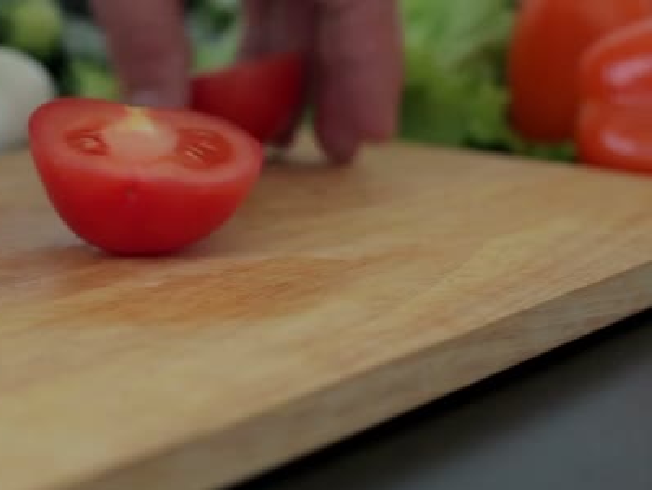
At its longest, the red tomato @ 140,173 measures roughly 6.3 cm.
